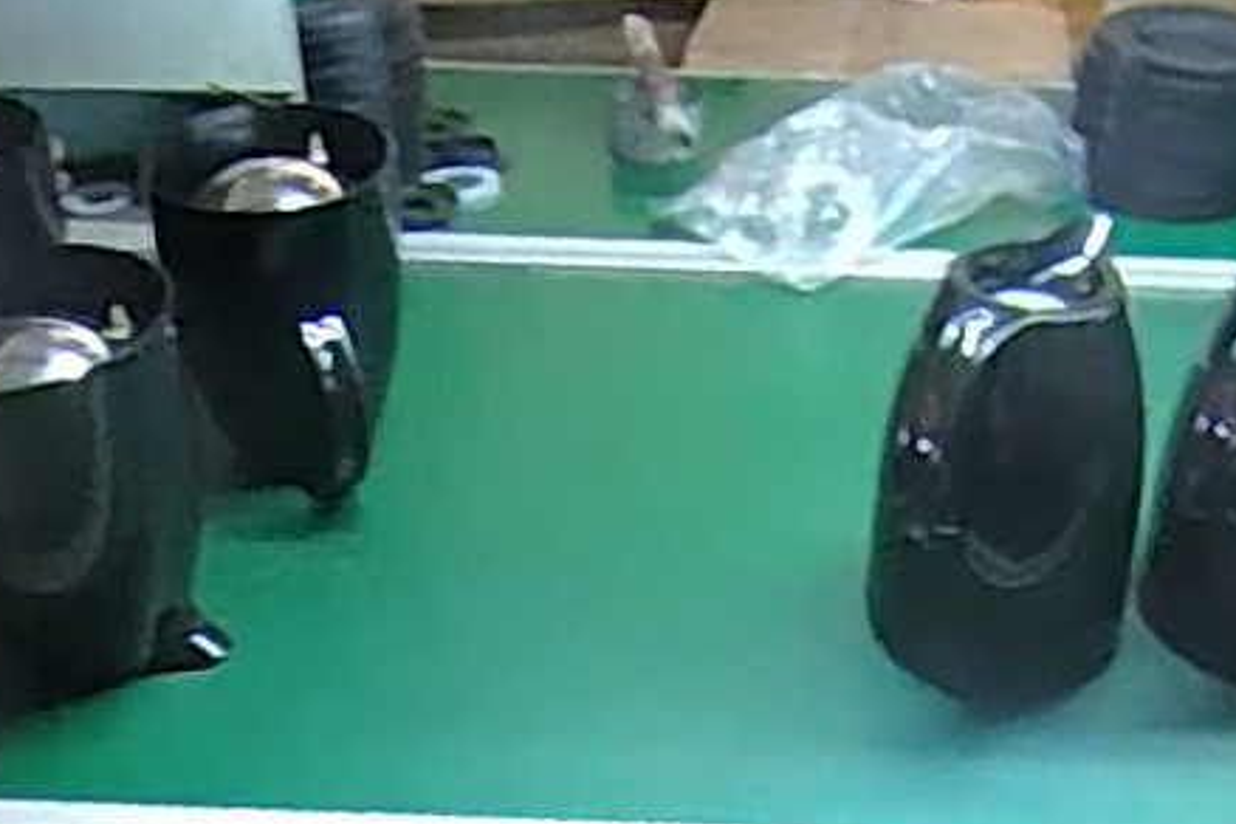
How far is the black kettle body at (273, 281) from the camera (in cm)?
88.7
